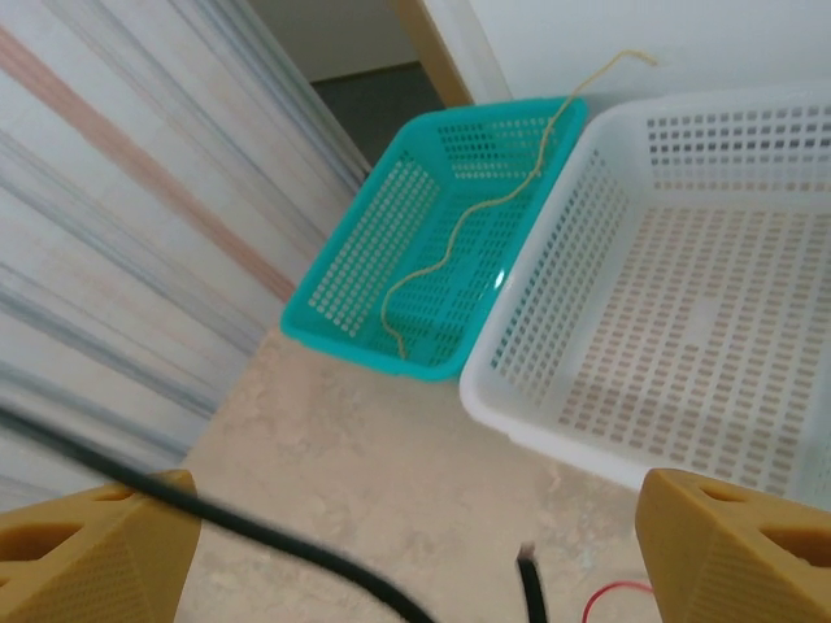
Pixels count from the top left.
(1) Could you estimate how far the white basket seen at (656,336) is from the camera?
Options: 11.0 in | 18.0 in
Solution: 18.0 in
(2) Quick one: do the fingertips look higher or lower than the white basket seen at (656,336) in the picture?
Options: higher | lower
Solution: lower
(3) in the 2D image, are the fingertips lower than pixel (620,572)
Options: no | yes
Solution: no
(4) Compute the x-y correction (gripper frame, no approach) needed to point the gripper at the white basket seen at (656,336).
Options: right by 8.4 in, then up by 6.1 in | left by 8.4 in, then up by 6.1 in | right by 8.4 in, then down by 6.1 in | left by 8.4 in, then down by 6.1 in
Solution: right by 8.4 in, then down by 6.1 in
